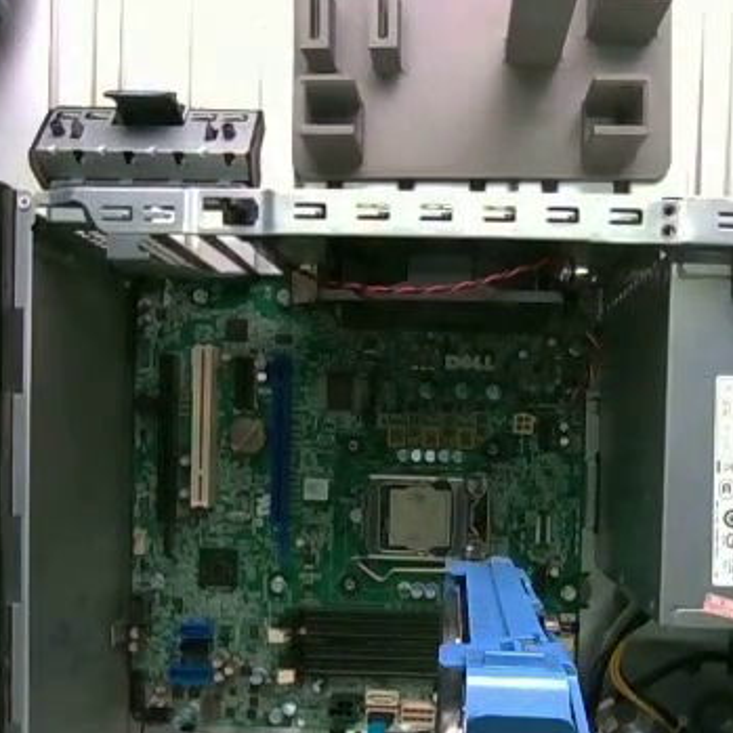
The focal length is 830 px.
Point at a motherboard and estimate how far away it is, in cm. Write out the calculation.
Pixel: (332, 448)
Endpoints: (136, 499), (583, 516)
Apparent size = sqrt((583 - 136)^2 + (516 - 499)^2) = 447 px
Physical size: about 24.1 cm
Depth = focal length * physical size / apparent size = 830 * 24.1 / 447 = 44.7 cm
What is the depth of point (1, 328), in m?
0.292
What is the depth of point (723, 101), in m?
0.458
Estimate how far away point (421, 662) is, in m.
0.444
